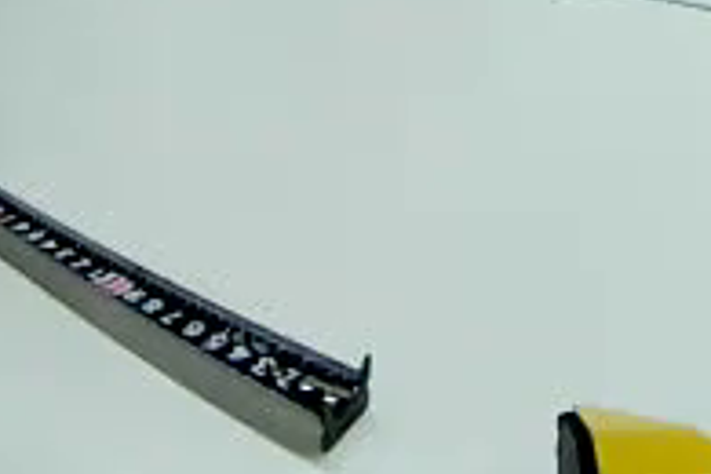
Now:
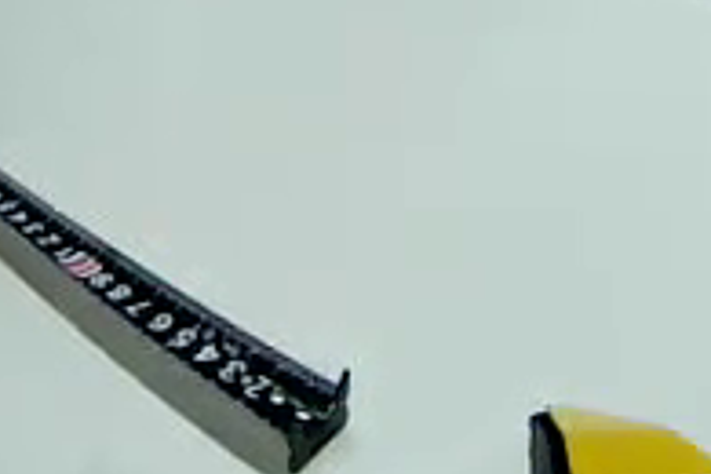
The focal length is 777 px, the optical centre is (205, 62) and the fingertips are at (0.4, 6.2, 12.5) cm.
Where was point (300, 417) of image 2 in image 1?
[328, 401]
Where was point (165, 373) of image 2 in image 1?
[200, 372]
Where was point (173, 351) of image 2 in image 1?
[208, 353]
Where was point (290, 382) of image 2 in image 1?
[317, 371]
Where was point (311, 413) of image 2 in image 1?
[338, 396]
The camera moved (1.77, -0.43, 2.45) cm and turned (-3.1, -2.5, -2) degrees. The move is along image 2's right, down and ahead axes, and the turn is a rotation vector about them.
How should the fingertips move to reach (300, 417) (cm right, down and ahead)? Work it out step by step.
Match in image 1: (328, 401)
Lens distortion: large, but it has little effect on this depth
Without the rotation = (328, 401) rotated by (3.1, 2.5, 2) degrees = (349, 359)
Parallax in y = 359 - 417 = -58 px
Pixels from centre = 359 - 62 = 297 px
Depth = (focal length * move down - pixels from centre * move ahead) / parallax = (777 * (-0.43) - 297 * 2.45) / (-58) = (-334.11 - 727.65) / (-58) = -1061.76 / (-58) = 18.3 cm
Right of the camera ≈ 2.4 cm
Down from the camera ≈ 9.1 cm
From the fingertips = (right, down, depth) - fingertips = (2.4, 9.1, 18.3) - (0.4, 6.2, 12.5) = (2.0, 2.9, 5.8) cm
Between the fingers? no
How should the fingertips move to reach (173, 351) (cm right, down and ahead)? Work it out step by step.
Match in image 1: (208, 353)
Lens distortion: large, but it has little effect on this depth
Without the rotation = (208, 353) rotated by (3.1, 2.5, 2) degrees = (232, 307)
Parallax in x = 232 - 173 = 59 px
Pixels from centre = 232 - 205 = 27 px
Depth = (focal length * move right - pixels from centre * move ahead) / parallax = (777 * 1.77 - 27 * 2.45) / 59 = (1375.29 - 66.15) / 59 = 1309.14 / 59 = 22.2 cm
Right of the camera ≈ -1.0 cm
Down from the camera ≈ 8.7 cm
From the fingertips = (right, down, depth) - fingertips = (-1.0, 8.7, 22.2) - (0.4, 6.2, 12.5) = (-1.4, 2.5, 9.7) cm
Between the fingers? no
